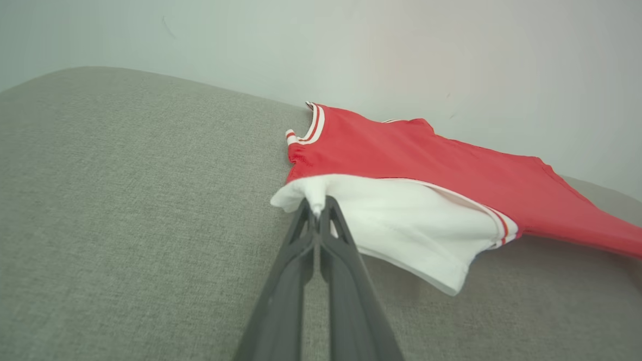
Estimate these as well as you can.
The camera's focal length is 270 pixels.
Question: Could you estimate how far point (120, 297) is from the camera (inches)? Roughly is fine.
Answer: 5

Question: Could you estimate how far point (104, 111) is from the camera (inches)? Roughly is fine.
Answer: 10

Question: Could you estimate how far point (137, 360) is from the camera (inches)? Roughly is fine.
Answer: 5

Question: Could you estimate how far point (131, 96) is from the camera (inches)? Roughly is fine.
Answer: 11

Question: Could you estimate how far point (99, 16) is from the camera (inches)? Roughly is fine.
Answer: 17

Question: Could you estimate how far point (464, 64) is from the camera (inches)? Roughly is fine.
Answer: 19

